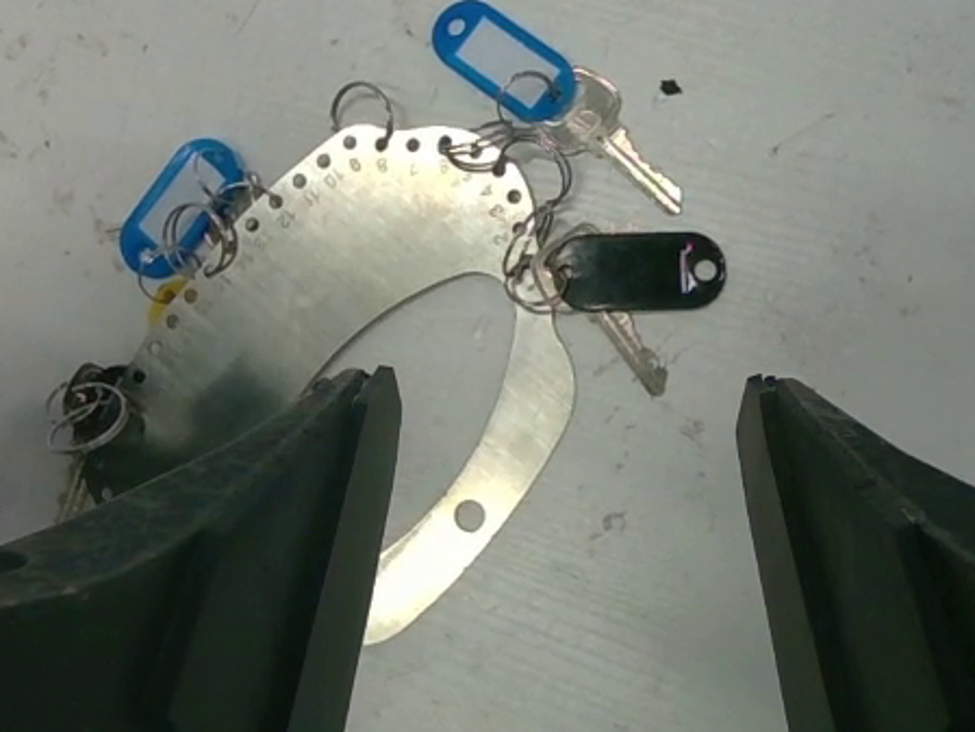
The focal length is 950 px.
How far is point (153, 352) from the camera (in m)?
0.29
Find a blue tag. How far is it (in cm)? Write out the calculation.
Position in the image: (491, 51)
Opposite edges: (443, 13), (566, 107)
Apparent size = sqrt((566 - 443)^2 + (107 - 13)^2) = 155 px
Actual size: about 4.9 cm
Distance from the camera = focal length * actual size / apparent size = 950 * 4.9 / 155 = 30.0 cm
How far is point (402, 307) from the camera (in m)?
0.28
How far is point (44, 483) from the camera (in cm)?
29.2
